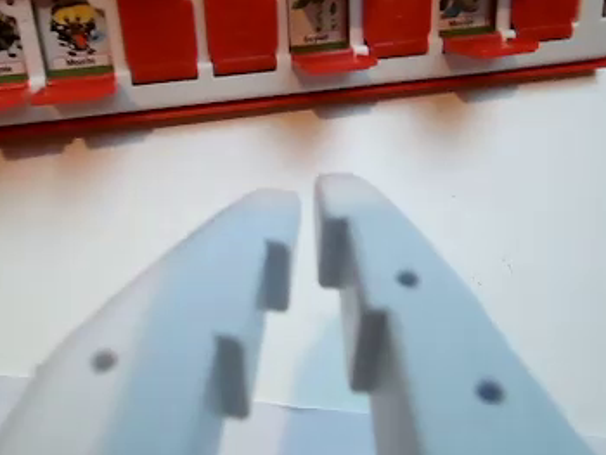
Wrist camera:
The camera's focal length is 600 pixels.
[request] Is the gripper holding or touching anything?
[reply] No, there is nothing between the gripper's fingers.
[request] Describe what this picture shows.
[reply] Two pale gripper fingers point across a white surface toward a red and white game board with flip-up frames, some of them showing picture cards.
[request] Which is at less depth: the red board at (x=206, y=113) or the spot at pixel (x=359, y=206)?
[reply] Should be the spot at pixel (x=359, y=206).
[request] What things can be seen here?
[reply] A red and white board with red flaps and picture cards, a white surface, and two pale gripper fingers.
